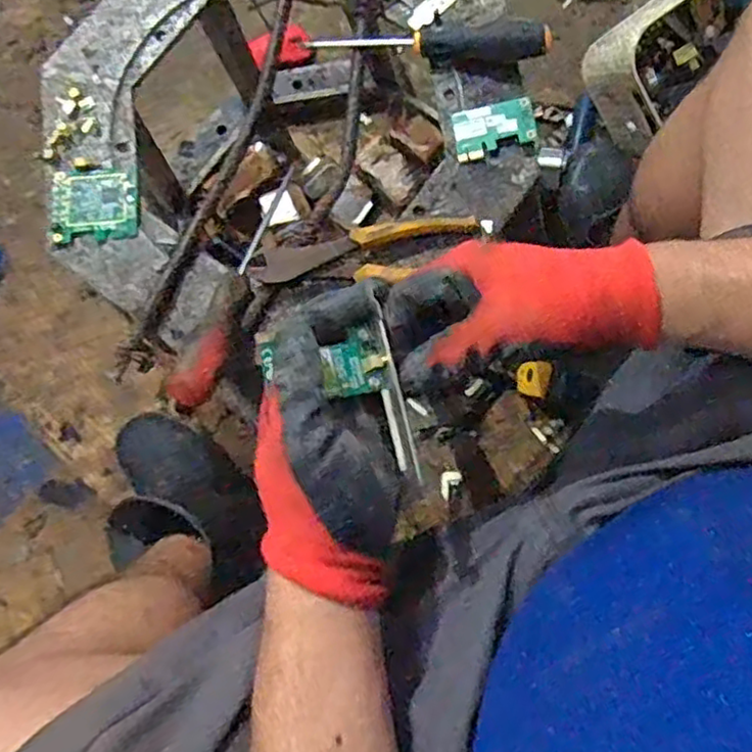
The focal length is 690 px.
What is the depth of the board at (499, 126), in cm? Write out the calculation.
Opposite edges: (454, 140), (536, 121)
Real size: about 6.7 cm
Size in the image = sqrt((536 - 454)^2 + (140 - 121)^2) = 84 px
Distance from the camera = focal length * real size / size in the image = 690 * 6.7 / 84 = 55.0 cm
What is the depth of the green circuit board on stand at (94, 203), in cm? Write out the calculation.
Opposite edges: (48, 207), (139, 207)
Real size: about 7.3 cm
Size in the image = 139 - 48 = 91 px
Distance from the camera = focal length * real size / size in the image = 690 * 7.3 / 91 = 55.4 cm
